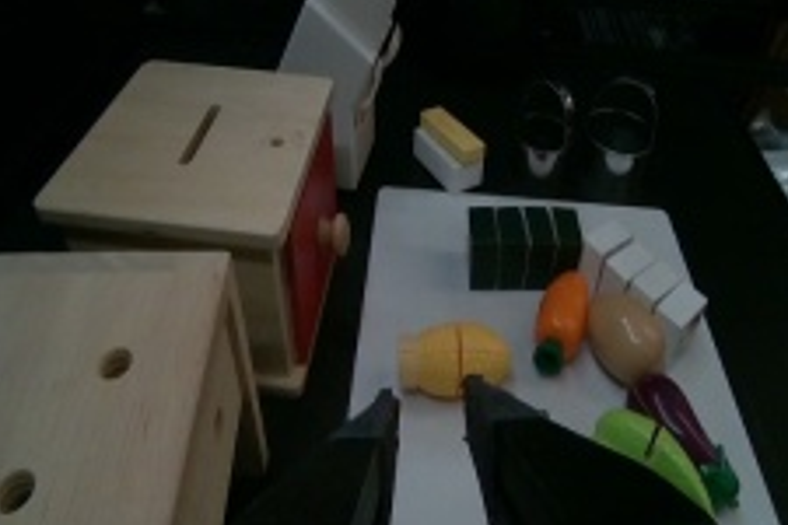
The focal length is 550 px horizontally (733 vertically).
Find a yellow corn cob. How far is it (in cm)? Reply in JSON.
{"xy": [436, 362], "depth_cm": 34.3}
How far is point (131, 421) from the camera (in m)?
0.195
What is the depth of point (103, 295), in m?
0.229
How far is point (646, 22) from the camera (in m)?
0.749
